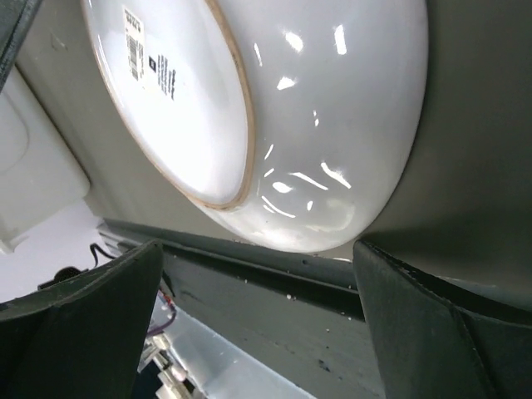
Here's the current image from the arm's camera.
sideways move needed to align with the white plate located at (x=285, y=130), in centimetres? Reply in plain English.

Just about 1.0 centimeters to the right.

What advance is still needed to bring the fingertips level with the white plate located at (x=285, y=130), in centimetres? Reply in plain English.

1.0 centimeters more.

